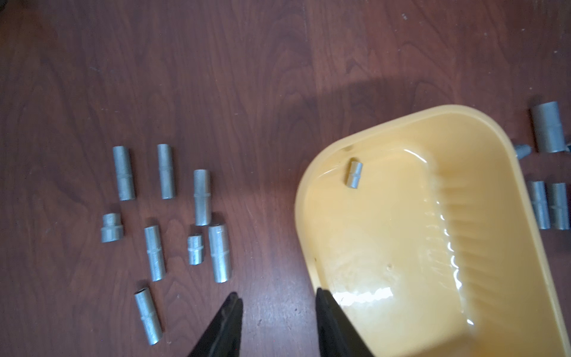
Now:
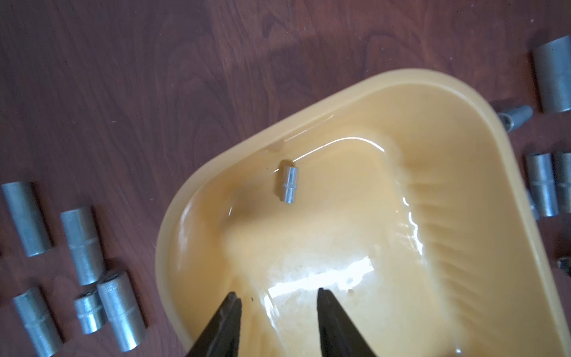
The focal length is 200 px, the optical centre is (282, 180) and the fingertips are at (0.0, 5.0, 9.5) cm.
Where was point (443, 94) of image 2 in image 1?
[478, 122]
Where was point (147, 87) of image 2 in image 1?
[263, 94]
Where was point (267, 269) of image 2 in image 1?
[330, 238]
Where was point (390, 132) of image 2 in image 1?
[430, 148]
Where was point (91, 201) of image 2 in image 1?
[209, 167]
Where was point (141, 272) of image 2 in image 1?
[234, 226]
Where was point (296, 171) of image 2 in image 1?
[361, 166]
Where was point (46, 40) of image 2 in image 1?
[202, 54]
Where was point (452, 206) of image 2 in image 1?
[474, 204]
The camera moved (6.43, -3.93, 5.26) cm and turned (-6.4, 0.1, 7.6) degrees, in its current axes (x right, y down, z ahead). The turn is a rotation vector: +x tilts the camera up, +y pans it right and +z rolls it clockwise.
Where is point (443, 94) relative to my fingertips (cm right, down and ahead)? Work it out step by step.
In image 1: (478, 122)
Lens distortion: small, but non-square pixels can throw off triangulation
Depth ≈ 8.9 cm
Right of the camera ≈ 7.2 cm
Down from the camera ≈ -3.6 cm
Offset = (right, down, depth) − fingertips = (7.2, -3.6, 8.9) − (0.0, 5.0, 9.5) = (7.2, -8.6, -0.6) cm
Would closing now pinch that exact spot? no
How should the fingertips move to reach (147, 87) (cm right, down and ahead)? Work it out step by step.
In image 1: (263, 94)
Lens distortion: small
Corrected for the turn = (263, 94) rotated by (6.4, -0.1, -7.6) degrees = (248, 70)
Disparity in x = 248 − 147 = 101 px
Pixels from centre = 248 − 282 = -34 px
Depth = (focal length × move right − pixels from centre × move ahead) / disparity = (200 × 6.43 − (-34) × 5.26) / 101 = (1286 − (-178.84)) / 101 = 1464.84 / 101 = 14.5 cm
Right of the camera ≈ -9.8 cm
Down from the camera ≈ -6.4 cm
Offset = (right, down, depth) − fingertips = (-9.8, -6.4, 14.5) − (0.0, 5.0, 9.5) = (-9.8, -11.4, 5.0) cm
Would closing now pinch that exact spot? no
